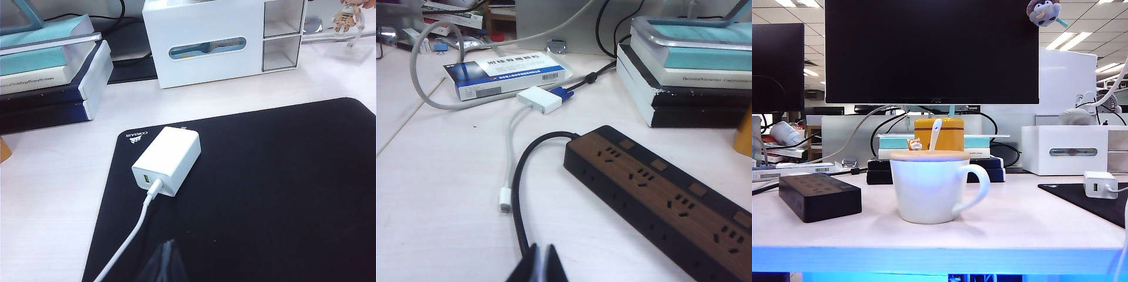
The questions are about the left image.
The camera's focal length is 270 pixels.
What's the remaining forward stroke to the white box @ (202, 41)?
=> approximately 36.4 cm
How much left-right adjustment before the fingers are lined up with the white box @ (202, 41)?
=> right 1.8 cm
